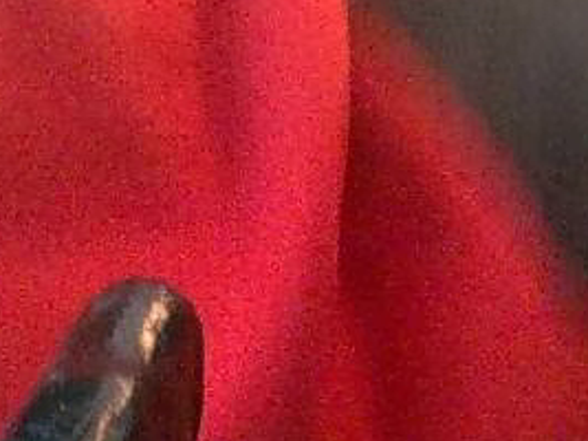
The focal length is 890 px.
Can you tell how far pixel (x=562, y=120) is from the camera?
~19.8 cm
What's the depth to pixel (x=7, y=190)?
~12.3 cm
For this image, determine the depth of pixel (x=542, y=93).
~20.3 cm
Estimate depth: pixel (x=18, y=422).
~6.9 cm
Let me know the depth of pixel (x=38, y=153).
~12.7 cm
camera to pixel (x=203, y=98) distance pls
~14.2 cm
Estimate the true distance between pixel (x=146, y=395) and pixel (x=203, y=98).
~7.7 cm
